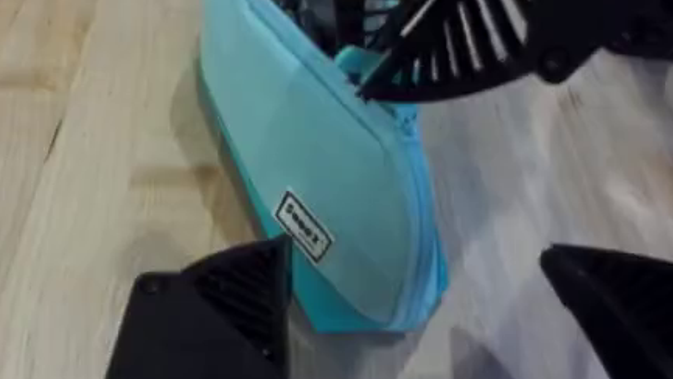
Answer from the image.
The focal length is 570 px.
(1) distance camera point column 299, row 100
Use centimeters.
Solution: 24.8 centimeters
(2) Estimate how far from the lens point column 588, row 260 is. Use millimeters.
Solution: 187 millimeters
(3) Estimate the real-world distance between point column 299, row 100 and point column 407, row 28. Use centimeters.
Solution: 8.6 centimeters
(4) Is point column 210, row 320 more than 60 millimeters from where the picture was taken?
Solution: yes
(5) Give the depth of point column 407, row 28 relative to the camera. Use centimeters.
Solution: 17.1 centimeters
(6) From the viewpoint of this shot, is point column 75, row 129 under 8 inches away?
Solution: no
